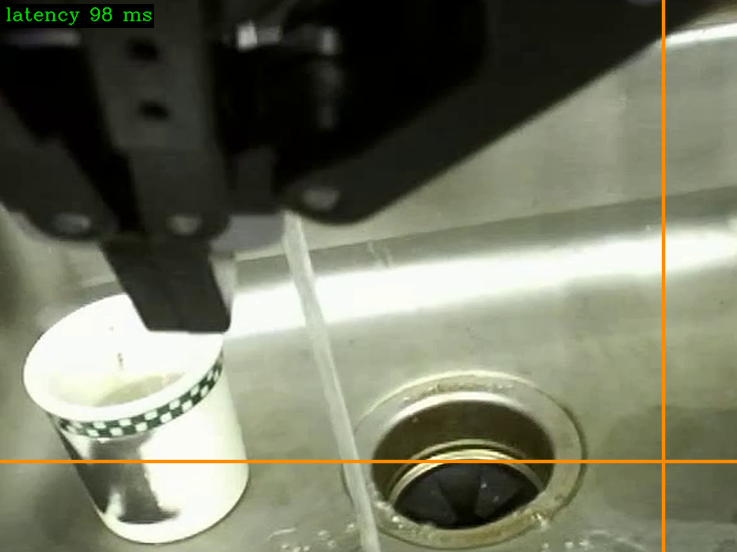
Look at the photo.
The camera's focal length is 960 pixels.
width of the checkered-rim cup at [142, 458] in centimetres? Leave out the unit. 7.8
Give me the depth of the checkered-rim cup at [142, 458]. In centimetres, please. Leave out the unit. 39.7
